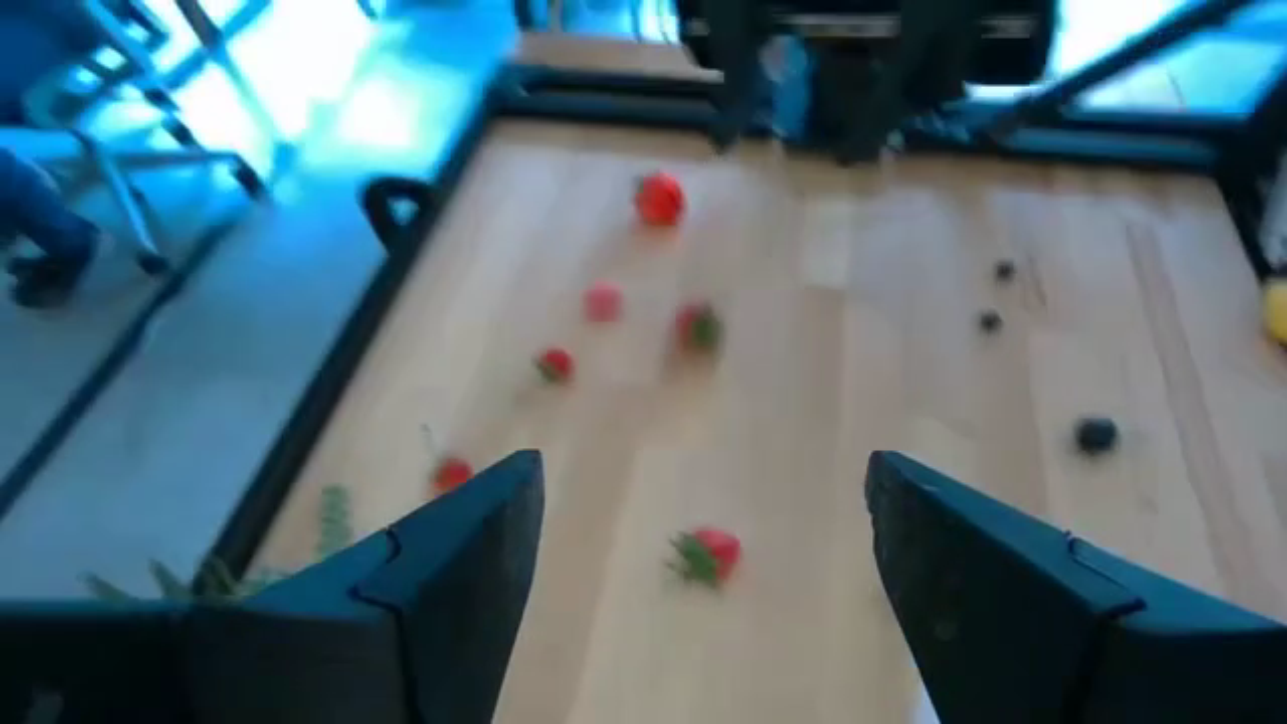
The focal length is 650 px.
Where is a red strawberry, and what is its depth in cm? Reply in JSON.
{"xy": [708, 546], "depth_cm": 40.2}
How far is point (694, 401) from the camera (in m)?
0.49
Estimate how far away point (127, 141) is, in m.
2.16
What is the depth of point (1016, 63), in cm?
29.4
